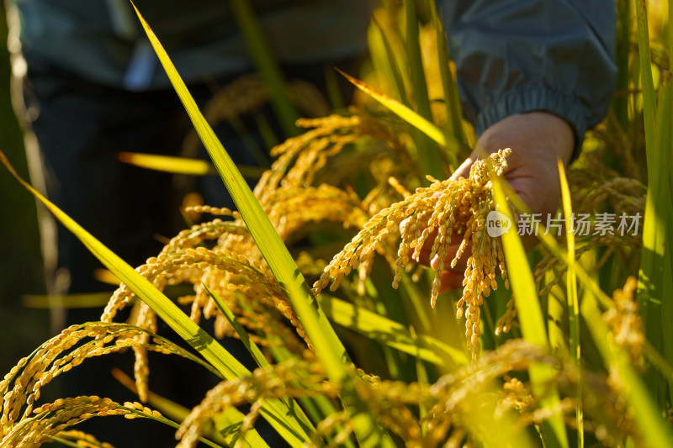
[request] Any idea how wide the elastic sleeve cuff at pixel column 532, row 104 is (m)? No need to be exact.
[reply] 0.10 meters
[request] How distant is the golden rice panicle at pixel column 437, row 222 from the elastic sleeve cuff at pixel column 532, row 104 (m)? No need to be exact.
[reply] 0.25 meters
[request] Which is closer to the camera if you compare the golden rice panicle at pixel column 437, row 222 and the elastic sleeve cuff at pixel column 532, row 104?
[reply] the golden rice panicle
